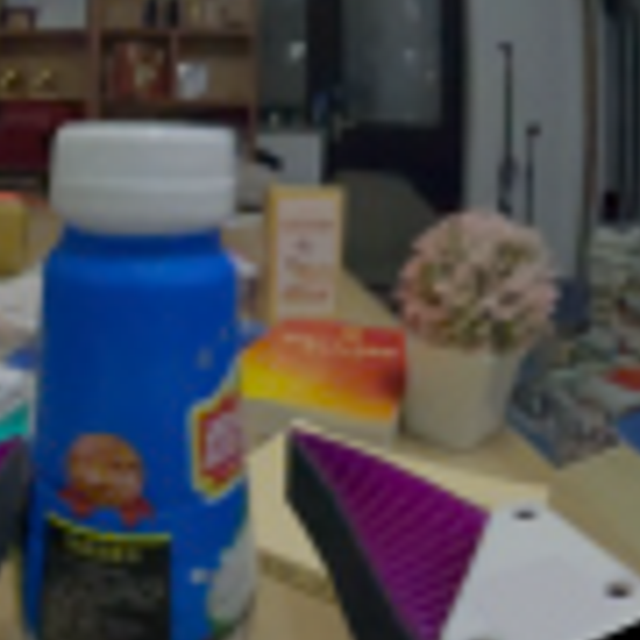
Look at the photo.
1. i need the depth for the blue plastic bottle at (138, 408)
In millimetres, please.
113 mm
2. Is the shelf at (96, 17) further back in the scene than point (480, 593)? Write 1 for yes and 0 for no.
1
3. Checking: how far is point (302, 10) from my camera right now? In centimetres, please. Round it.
321 cm
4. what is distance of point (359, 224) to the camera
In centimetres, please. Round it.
300 cm
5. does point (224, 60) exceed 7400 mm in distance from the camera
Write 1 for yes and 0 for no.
0
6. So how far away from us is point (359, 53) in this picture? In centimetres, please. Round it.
334 cm
